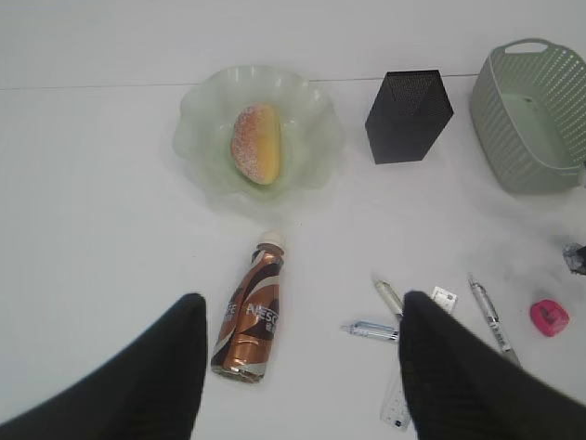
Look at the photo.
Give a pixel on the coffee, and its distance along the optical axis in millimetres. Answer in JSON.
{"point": [253, 317], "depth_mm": 478}
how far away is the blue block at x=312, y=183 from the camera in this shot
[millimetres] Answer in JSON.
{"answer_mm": null}
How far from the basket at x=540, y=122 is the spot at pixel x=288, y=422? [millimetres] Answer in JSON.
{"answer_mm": 571}
